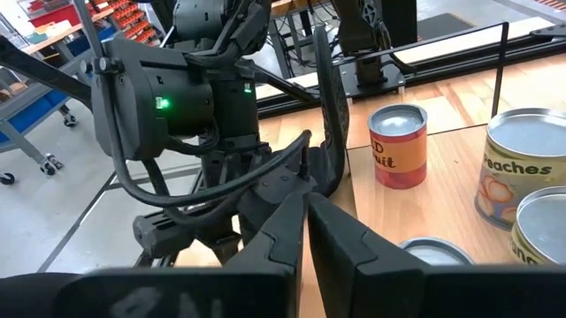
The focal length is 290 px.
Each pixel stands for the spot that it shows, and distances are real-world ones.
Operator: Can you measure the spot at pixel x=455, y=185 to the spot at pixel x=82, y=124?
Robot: about 444.4 cm
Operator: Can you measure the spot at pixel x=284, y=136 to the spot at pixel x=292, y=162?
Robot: about 36.4 cm
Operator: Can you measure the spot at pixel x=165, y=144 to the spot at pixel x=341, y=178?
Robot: about 31.3 cm
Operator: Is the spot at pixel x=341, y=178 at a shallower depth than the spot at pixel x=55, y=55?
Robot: yep
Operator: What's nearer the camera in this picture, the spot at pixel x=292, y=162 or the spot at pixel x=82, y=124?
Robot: the spot at pixel x=292, y=162
